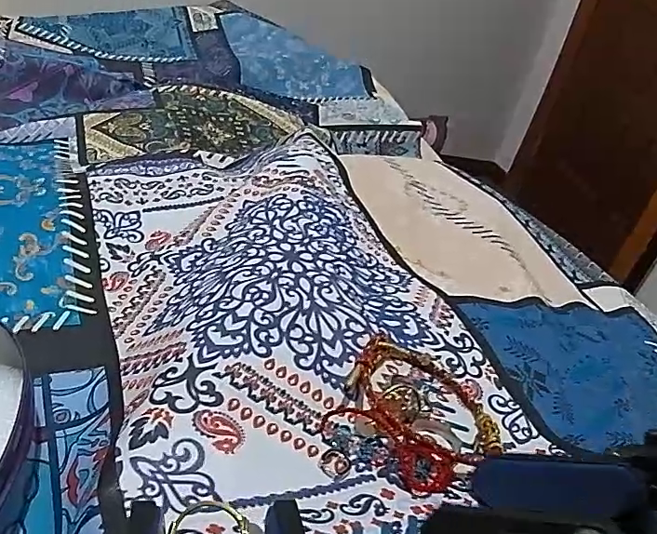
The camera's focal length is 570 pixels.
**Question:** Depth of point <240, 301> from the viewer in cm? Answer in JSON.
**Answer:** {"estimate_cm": 22.6}

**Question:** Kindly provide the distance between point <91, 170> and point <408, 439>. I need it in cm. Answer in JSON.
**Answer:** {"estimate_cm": 26.4}

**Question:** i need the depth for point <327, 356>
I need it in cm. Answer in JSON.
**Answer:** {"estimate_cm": 22.0}

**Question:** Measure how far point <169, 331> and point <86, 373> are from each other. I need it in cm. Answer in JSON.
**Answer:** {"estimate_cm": 4.3}

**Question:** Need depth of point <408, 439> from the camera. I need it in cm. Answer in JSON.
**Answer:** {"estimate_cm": 19.8}

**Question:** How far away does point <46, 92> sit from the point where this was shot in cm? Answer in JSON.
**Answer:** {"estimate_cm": 58.9}

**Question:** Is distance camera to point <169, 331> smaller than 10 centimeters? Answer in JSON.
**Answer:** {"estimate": false}

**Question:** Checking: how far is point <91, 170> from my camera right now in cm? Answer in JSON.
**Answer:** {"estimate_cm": 34.5}

